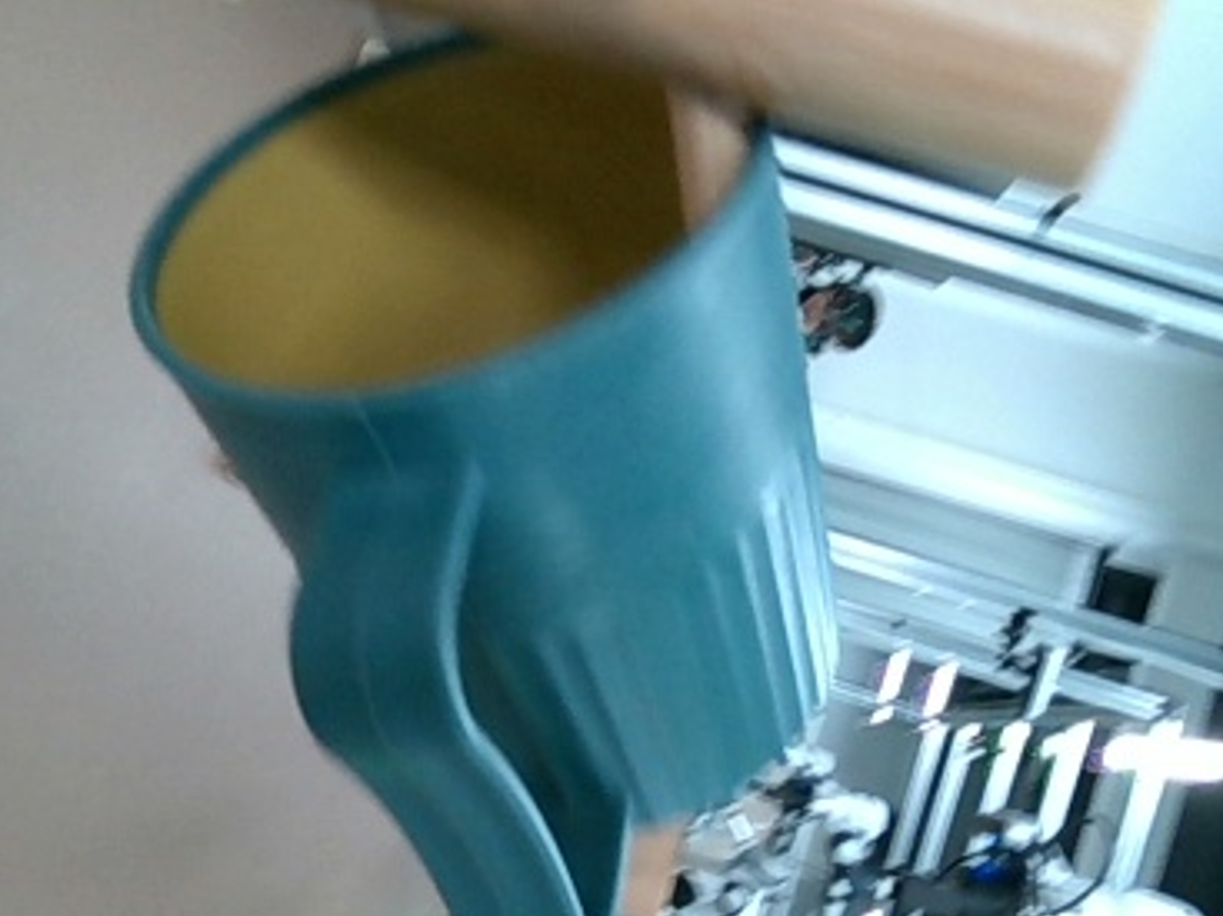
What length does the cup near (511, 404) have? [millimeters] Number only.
118
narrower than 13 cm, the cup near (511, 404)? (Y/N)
Y
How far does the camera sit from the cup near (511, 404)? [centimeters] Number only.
14.5
